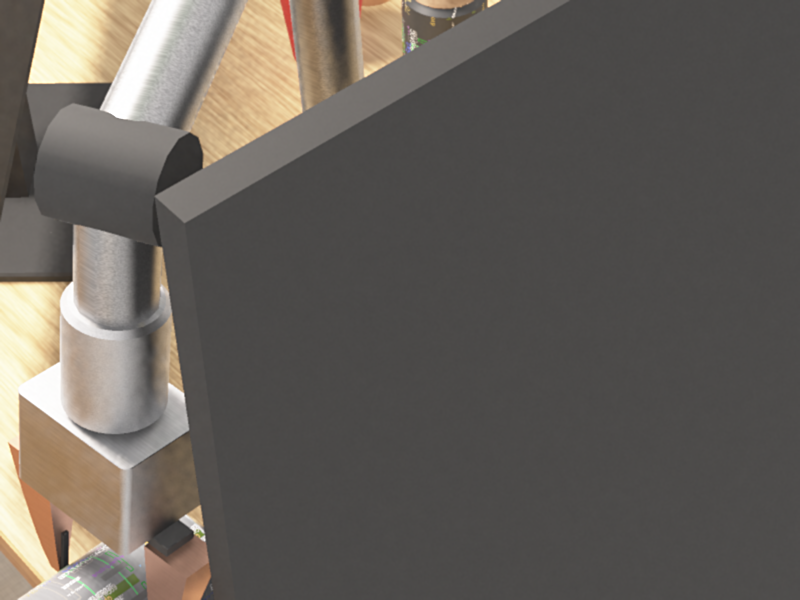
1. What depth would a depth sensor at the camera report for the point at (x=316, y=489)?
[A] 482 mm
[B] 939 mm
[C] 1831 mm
B
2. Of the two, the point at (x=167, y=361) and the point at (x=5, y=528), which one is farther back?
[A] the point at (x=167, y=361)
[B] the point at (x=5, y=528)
B
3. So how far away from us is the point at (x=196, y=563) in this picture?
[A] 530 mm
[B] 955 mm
B
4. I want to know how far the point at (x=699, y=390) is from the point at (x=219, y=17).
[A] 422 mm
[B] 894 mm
A
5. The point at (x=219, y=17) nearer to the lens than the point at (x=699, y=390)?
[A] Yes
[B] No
A
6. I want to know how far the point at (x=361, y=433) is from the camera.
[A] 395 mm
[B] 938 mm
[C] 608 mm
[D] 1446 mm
B
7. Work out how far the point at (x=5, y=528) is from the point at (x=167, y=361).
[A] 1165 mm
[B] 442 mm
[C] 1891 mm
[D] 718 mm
B
